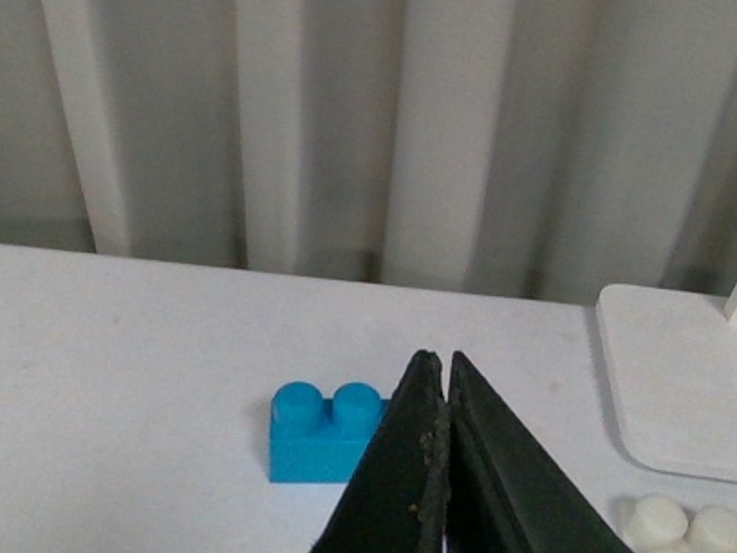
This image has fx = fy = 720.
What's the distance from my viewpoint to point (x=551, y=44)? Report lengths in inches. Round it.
21 in
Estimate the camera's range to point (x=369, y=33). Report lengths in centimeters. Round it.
54 cm
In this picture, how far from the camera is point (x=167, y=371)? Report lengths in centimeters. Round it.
50 cm
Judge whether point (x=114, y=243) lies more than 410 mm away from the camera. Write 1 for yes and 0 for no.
1
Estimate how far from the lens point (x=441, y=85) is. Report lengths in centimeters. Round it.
53 cm
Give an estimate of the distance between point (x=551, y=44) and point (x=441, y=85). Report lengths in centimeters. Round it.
9 cm
